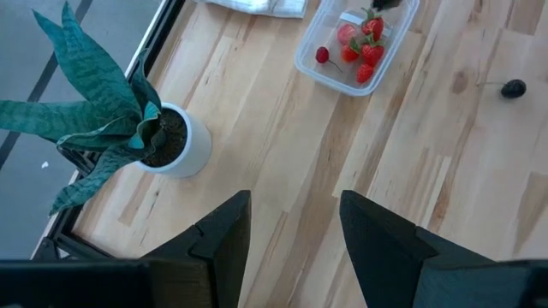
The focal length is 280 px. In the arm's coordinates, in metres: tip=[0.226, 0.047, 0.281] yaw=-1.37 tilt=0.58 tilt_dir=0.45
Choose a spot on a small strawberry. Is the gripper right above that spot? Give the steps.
Small strawberry: pixel (351, 50)
Going straight down, the gripper lands at: (317, 212)
Gap right in the picture ≈ 0.061 m
Gap up in the picture ≈ 0.240 m
Picture right, in the arm's axes = (cos(yaw), sin(yaw)) = (cos(-1.37), sin(-1.37)) = (0.199, -0.980)
Picture up, in the arm's axes = (-sin(yaw), cos(yaw)) = (0.980, 0.199)
Move = gap right × picture right + gap up × picture up = 0.061 × (0.199, -0.980) + 0.240 × (0.980, 0.199) = (0.247, -0.012) m
Goal = tip + move = (0.226, 0.047) + (0.247, -0.012) = (0.473, 0.035) m
Distance to move = √(0.247² + (-0.012)²) = 0.247 m
Lined up (within 0.02 m)? 0.247 ≥ 0.02, so no
